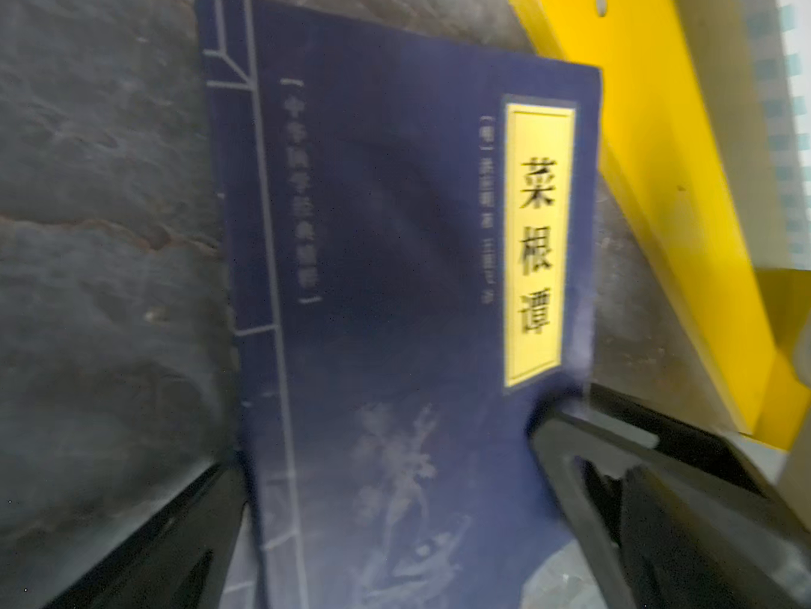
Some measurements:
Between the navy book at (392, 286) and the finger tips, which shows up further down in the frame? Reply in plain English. In the frame, the finger tips appear further down.
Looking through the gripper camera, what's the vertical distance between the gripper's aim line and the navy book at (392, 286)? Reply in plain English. In the wrist view, the vertical jog that puts the tool tip in line with the navy book at (392, 286) is 31 millimetres up.
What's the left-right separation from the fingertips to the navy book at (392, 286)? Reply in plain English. Laterally, the navy book at (392, 286) lies away from the gripper tips by 8 millimetres to the left.
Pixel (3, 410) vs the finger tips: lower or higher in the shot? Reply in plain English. In the shot, pixel (3, 410) appears higher than the finger tips.
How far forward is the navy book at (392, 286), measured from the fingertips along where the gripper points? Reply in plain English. The forward distance from the fingertips along the gripper's pointing direction to the navy book at (392, 286) is 37 millimetres.
